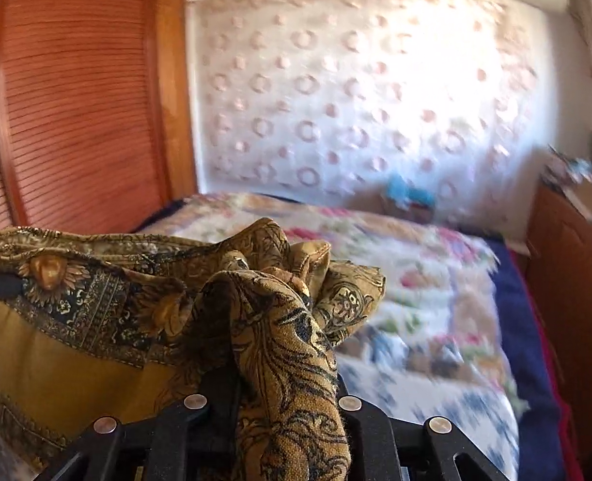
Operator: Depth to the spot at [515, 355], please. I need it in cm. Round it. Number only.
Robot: 56
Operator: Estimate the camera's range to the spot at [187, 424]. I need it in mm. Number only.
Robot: 61
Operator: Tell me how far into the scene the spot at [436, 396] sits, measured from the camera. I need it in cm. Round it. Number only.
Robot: 22
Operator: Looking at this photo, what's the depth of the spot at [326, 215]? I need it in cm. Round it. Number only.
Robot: 124
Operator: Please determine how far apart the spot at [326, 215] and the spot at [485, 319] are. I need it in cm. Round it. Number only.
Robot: 75
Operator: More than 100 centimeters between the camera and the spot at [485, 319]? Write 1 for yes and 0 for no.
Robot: 0
